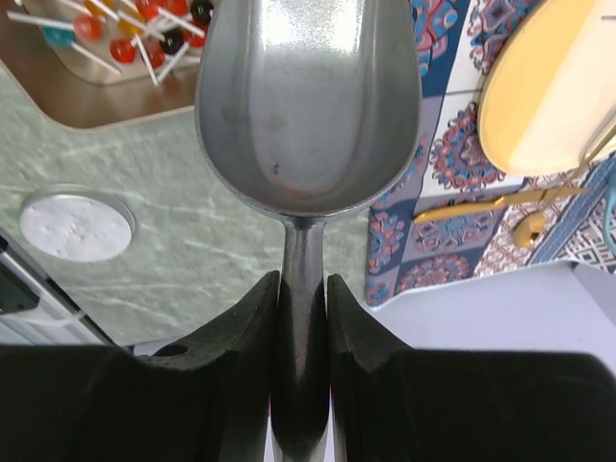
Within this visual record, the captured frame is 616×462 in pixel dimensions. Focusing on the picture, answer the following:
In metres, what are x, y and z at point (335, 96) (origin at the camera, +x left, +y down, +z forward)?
(-0.008, -0.053, 0.150)

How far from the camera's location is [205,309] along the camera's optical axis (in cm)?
47.6

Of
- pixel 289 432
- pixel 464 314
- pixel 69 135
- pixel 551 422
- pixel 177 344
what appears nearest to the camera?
pixel 551 422

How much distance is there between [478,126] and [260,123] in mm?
244

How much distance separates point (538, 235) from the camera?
499 mm

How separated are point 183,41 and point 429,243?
0.345 metres

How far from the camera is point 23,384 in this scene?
0.104ft

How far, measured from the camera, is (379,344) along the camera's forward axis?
77 millimetres

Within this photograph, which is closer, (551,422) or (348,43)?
(551,422)

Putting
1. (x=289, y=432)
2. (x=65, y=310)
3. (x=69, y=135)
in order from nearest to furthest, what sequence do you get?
(x=289, y=432) → (x=69, y=135) → (x=65, y=310)

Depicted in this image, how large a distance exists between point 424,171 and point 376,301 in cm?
21.9

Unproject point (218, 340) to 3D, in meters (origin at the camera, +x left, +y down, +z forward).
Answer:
(0.020, 0.023, 0.079)

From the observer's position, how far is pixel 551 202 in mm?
446

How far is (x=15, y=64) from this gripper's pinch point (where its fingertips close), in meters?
0.179

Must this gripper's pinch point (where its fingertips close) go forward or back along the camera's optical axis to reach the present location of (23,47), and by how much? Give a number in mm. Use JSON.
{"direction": "forward", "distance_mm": 45}

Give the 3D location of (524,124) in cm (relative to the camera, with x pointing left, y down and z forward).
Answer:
(-18.5, -9.3, 33.4)

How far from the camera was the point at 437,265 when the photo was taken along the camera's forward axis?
506 mm

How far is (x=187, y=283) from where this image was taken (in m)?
0.428

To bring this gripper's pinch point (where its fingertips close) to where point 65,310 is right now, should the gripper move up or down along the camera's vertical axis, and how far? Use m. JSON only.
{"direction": "down", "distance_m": 0.071}

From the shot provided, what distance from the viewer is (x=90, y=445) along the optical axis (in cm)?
3.3

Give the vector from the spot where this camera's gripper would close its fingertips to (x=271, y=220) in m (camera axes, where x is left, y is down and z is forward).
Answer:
(0.038, -0.027, 0.229)

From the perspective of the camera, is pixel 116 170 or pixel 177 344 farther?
pixel 116 170

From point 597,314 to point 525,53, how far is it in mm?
477

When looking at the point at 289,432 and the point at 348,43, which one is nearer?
the point at 289,432

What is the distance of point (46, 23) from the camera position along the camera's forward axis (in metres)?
0.199

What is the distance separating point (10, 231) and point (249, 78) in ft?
0.988

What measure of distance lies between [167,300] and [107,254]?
0.114 metres
